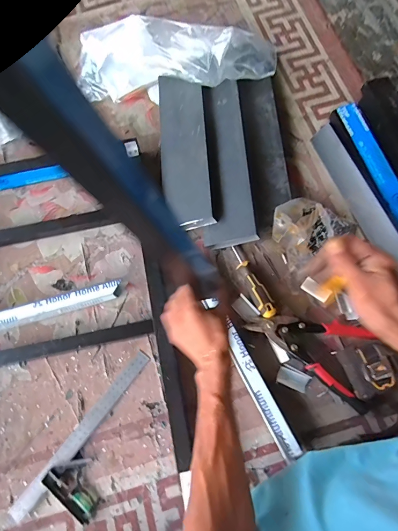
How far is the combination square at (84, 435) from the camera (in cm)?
54.5
